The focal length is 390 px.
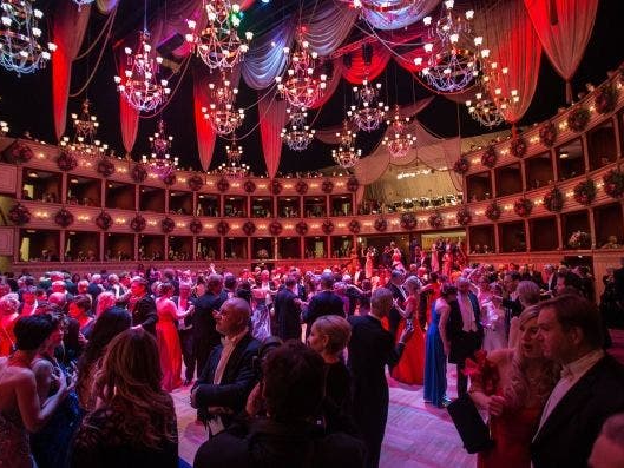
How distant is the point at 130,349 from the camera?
1579mm

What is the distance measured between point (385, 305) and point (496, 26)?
42.6 feet

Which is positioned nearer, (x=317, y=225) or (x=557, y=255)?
(x=557, y=255)

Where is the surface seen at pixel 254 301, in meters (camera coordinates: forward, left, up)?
(6.54, 0.98, -1.14)

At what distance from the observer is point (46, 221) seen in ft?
51.0

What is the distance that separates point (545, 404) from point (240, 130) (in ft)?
69.5

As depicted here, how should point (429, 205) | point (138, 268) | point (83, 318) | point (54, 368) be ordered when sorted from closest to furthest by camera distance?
point (54, 368) < point (83, 318) < point (138, 268) < point (429, 205)

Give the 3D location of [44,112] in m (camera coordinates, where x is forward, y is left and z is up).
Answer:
(15.34, 10.75, 4.87)

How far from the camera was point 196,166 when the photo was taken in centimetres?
2136

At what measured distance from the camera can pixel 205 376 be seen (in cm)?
258

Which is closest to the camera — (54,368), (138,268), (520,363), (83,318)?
(520,363)

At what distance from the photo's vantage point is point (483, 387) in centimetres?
205

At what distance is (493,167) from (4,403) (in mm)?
18329

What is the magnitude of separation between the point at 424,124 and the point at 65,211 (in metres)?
16.5

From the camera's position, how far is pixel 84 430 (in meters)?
1.41

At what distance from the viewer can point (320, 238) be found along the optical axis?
24.4 m

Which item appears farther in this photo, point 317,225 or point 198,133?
point 317,225

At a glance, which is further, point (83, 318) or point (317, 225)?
point (317, 225)

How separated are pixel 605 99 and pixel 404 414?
11204mm

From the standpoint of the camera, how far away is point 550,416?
1483 millimetres

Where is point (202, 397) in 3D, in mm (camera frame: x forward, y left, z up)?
(2174, 621, -927)

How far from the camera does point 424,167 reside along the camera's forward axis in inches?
832

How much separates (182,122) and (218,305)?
1678cm
